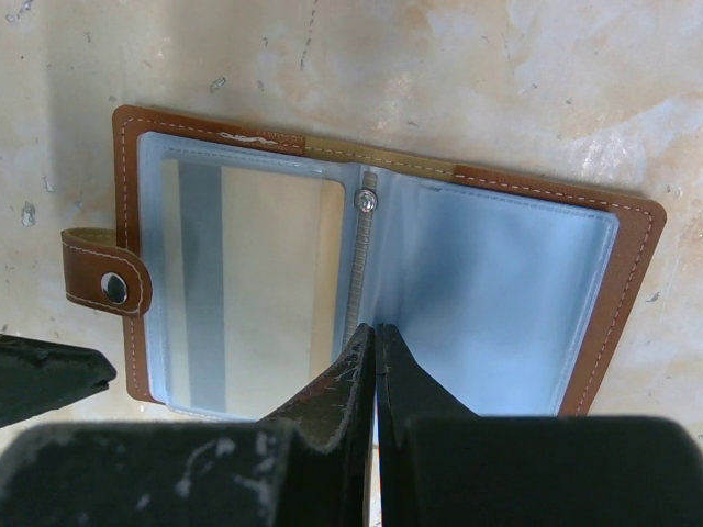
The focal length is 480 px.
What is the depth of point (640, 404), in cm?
15.4
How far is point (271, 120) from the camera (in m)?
0.14
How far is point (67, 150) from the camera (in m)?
0.15
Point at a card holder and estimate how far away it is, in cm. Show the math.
Pixel: (292, 236)
Edges: (63, 243), (618, 336)
Apparent size = sqrt((618 - 63)**2 + (336 - 243)**2) = 563 px
Real size ~ 17.3 cm
Distance from the camera = focal length * real size / apparent size = 480 * 17.3 / 563 = 14.7 cm
